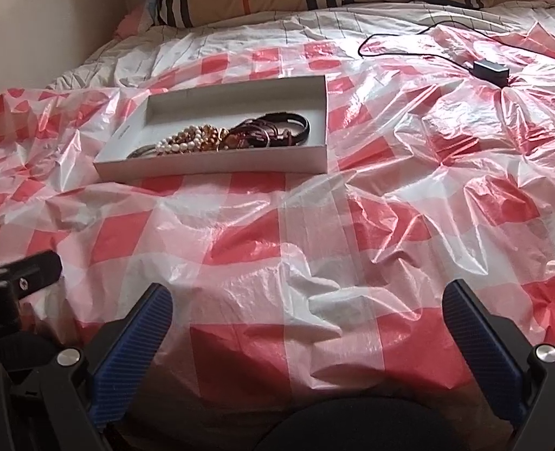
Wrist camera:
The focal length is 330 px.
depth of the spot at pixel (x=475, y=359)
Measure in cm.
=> From the viewpoint of this photo, the spot at pixel (x=475, y=359) is 8.5 centimetres away.
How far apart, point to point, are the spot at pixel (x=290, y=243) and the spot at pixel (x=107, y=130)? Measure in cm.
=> In the real scene, the spot at pixel (x=290, y=243) and the spot at pixel (x=107, y=130) are separated by 39.7 centimetres, point to point.
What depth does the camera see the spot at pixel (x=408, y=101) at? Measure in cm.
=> The spot at pixel (x=408, y=101) has a depth from the camera of 38.1 centimetres.
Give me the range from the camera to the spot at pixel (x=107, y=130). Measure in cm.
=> The estimated depth of the spot at pixel (x=107, y=130) from the camera is 47.2 centimetres.
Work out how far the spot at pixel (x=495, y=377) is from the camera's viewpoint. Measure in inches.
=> Relative to the camera, the spot at pixel (x=495, y=377) sits at a depth of 2.8 inches.
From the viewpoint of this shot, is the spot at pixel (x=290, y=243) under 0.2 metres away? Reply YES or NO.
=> NO
